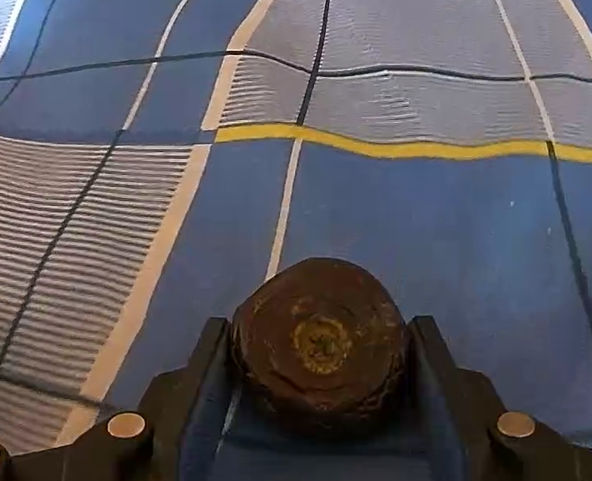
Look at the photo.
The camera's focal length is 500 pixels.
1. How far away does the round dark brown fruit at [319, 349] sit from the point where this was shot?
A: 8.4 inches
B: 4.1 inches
B
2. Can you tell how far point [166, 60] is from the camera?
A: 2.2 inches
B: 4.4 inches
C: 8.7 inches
C
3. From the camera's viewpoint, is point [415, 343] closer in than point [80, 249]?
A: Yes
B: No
A
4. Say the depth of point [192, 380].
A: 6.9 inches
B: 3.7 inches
B
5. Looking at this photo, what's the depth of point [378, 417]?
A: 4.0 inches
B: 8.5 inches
A
